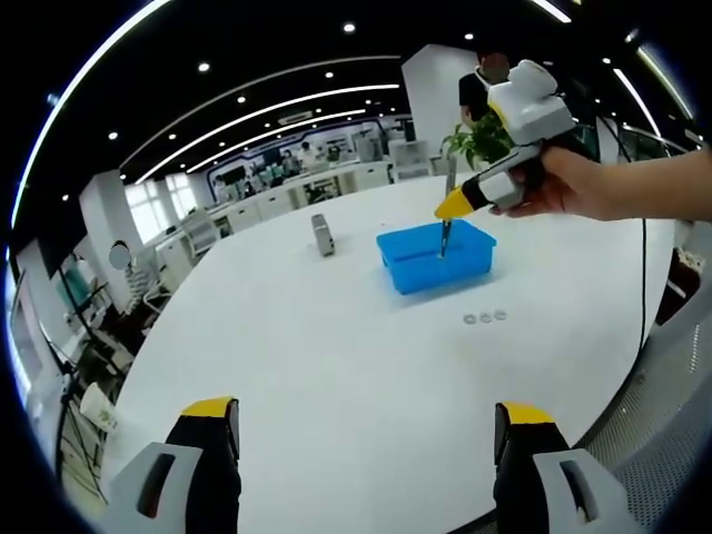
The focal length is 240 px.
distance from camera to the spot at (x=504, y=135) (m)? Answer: 0.47 metres, roughly.
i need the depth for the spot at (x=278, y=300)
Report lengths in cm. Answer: I'd say 39 centimetres.
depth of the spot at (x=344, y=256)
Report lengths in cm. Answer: Looks like 48 centimetres.
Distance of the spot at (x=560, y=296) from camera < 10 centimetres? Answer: no
